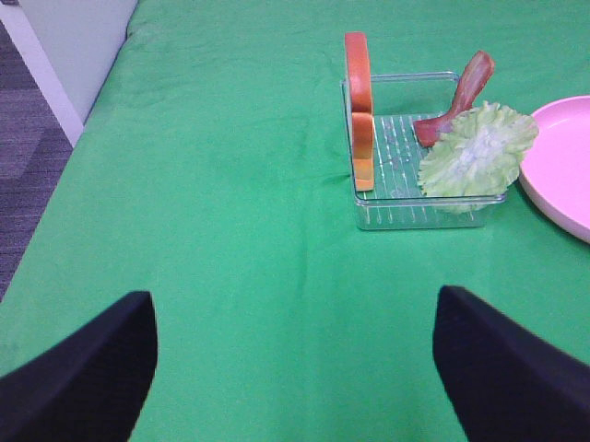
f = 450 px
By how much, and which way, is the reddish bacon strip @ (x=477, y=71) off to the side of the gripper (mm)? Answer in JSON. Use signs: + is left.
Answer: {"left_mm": -194}
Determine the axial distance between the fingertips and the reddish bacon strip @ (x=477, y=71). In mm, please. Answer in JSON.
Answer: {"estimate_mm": 379}
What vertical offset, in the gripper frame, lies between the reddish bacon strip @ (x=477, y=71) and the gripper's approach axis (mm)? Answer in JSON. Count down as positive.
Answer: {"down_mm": -30}
